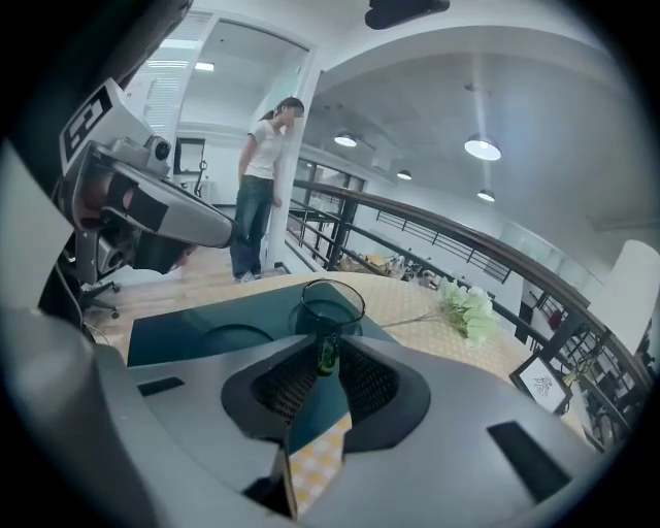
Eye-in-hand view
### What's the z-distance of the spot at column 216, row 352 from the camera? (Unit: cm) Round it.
around 10cm

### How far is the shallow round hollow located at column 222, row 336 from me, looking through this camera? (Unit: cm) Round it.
around 11cm

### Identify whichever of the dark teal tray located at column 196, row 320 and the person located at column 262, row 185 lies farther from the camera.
the person

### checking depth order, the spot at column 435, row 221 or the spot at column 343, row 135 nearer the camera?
the spot at column 435, row 221

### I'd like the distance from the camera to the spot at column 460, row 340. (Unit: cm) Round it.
around 25cm

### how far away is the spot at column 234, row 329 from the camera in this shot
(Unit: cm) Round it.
around 12cm

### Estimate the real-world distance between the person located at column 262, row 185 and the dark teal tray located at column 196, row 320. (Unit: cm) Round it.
around 142cm

